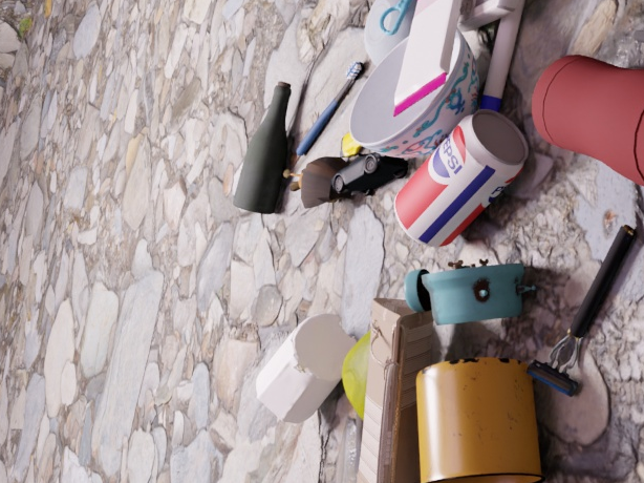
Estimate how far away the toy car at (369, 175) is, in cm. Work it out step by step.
Edges: (335, 193), (400, 158)
True size ~ 8.1 cm
Apparent size = sqrt((400 - 335)**2 + (193 - 158)**2) = 74 px
Focal length ~ 960 px
Depth = focal length * true size / apparent size = 960 * 8.1 / 74 = 105.1 cm
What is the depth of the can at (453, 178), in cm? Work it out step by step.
Edges: (513, 121), (408, 236)
True size ~ 14.2 cm
Apparent size = sqrt((513 - 408)**2 + (236 - 121)**2) = 156 px
Depth = focal length * true size / apparent size = 960 * 14.2 / 156 = 87.4 cm
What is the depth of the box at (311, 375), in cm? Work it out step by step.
Edges: (340, 318), (266, 408)
True size ~ 12.7 cm
Apparent size = sqrt((340 - 266)**2 + (408 - 318)**2) = 117 px
Depth = focal length * true size / apparent size = 960 * 12.7 / 117 = 104.2 cm
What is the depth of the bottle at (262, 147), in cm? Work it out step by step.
Edges: (285, 82), (253, 213)
True size ~ 17.7 cm
Apparent size = sqrt((285 - 253)**2 + (213 - 82)**2) = 135 px
Depth = focal length * true size / apparent size = 960 * 17.7 / 135 = 125.9 cm
